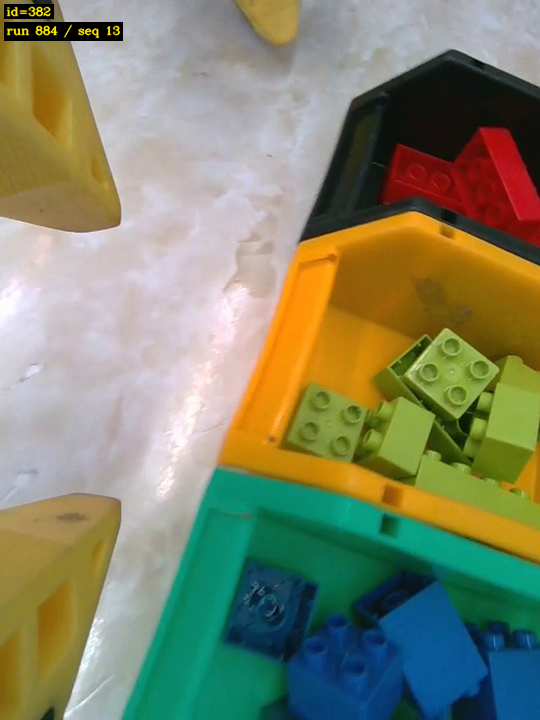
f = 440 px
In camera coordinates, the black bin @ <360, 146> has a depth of 9.9 inches.
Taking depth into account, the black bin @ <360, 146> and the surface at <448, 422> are 6.3 inches apart.
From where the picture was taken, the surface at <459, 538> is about 5.6 inches away.
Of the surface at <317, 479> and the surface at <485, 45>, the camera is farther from the surface at <485, 45>.
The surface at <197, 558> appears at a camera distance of 6.5 inches.
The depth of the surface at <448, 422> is 8.4 inches.
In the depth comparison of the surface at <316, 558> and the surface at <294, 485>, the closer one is the surface at <294, 485>.
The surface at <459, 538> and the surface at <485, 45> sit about 16.8 inches from each other.
